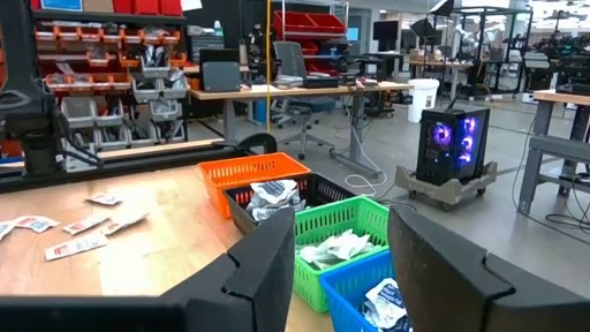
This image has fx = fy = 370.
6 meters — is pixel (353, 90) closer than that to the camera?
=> Yes.
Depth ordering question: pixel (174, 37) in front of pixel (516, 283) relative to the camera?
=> No.
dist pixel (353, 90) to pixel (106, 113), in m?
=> Approximately 1.52 meters.
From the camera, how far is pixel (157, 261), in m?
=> Approximately 0.44 meters.
